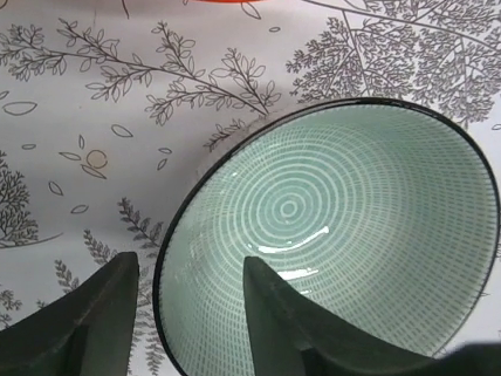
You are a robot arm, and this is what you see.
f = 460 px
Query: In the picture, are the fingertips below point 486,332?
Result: no
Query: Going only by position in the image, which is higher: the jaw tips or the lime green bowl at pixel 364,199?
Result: the lime green bowl at pixel 364,199
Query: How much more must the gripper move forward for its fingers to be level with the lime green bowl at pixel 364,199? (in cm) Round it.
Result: 4 centimeters
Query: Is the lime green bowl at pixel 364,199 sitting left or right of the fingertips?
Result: right
